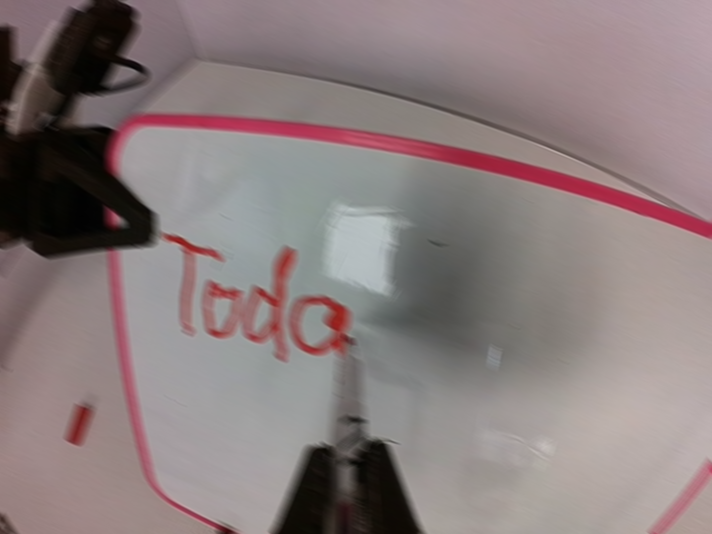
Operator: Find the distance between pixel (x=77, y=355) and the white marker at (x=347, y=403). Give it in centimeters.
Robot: 37.4 cm
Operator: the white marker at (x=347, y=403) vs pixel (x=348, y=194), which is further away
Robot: Pixel (x=348, y=194)
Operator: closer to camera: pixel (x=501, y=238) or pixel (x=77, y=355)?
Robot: Pixel (x=501, y=238)
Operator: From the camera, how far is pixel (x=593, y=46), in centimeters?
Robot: 30.2 cm
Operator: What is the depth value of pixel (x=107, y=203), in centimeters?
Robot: 16.3 cm
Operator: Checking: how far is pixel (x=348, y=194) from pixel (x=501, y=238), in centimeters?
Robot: 5.9 cm
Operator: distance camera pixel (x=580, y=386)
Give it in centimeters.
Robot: 13.8 cm
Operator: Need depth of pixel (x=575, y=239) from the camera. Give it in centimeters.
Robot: 12.4 cm
